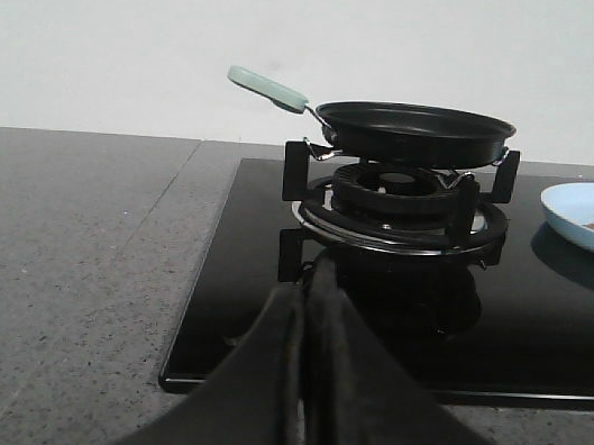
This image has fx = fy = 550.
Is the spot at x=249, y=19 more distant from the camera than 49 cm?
Yes.
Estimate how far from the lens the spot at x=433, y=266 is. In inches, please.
Approximately 15.4 in.
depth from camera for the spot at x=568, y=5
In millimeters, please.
Approximately 676 mm.
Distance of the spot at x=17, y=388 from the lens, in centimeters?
Approximately 25.4 cm.
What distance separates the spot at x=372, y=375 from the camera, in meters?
Approximately 0.084 m.
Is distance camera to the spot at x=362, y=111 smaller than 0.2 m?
No.
